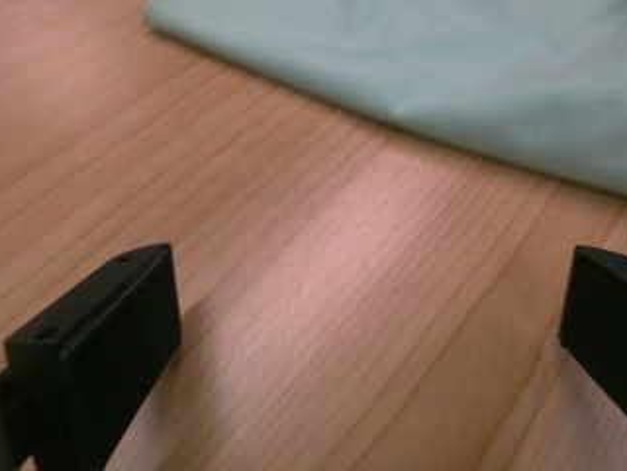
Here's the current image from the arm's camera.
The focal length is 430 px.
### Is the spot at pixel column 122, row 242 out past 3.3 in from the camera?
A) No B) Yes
B

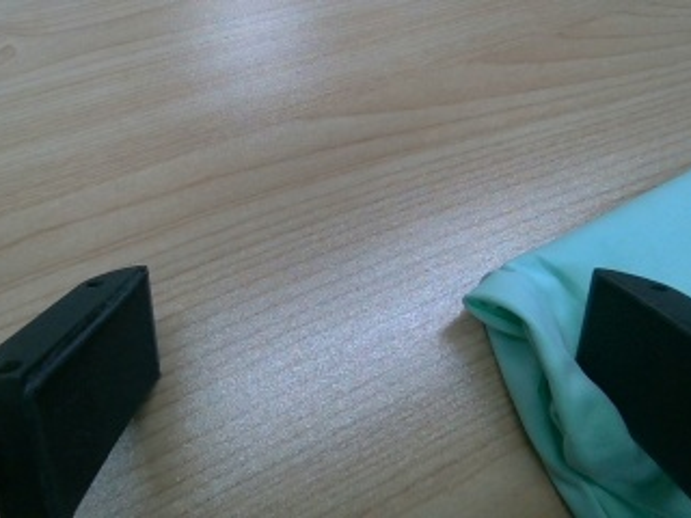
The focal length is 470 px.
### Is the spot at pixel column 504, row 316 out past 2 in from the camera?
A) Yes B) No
A

